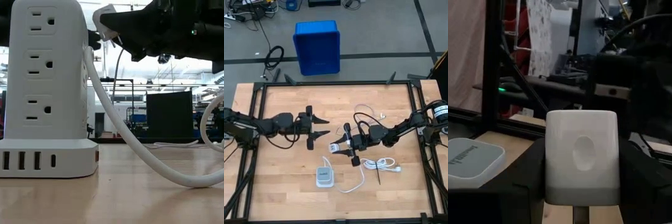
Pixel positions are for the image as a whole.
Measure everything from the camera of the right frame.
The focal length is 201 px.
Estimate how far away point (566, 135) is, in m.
0.09
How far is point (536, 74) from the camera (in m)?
2.38
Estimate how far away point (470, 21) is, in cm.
199.3
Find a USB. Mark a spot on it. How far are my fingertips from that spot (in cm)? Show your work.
Where the fingertips would meet: pixel (578, 146), depth ≈ 10.9 cm
USB: pixel (582, 155), depth ≈ 8.2 cm
Ahead = object depth − fingertip depth = 8.2 − 10.9 = -2.7 cm
Right of the fingertips ≈ -0.1 cm
Down from the fingertips ≈ -0.1 cm
Straight-line distance = √(ahead² + right² + down²) = √((-2.7)² + (-0.1)² + (-0.1)²) = 2.7 cm
